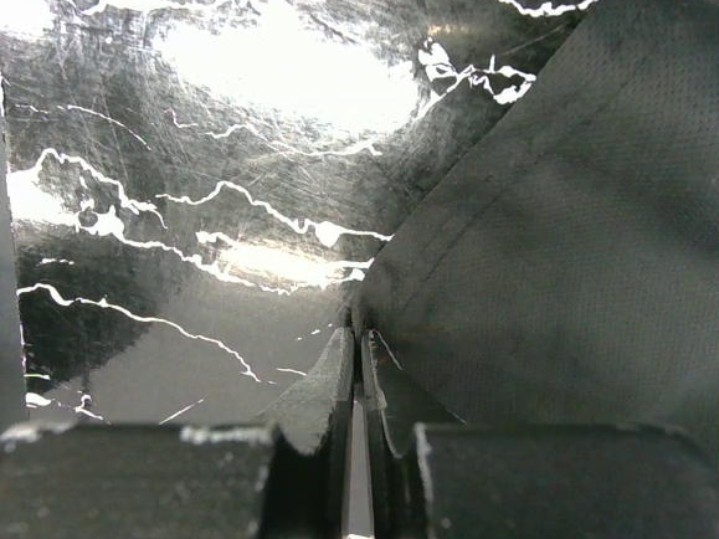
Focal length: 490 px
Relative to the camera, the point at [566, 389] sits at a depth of 0.145 m.
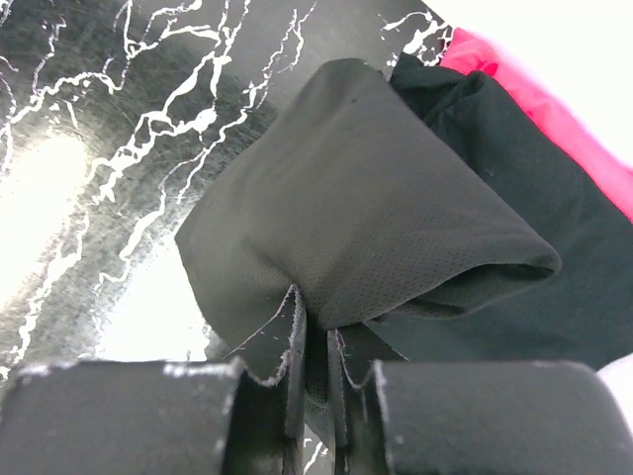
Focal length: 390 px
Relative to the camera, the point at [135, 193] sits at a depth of 0.307 m.
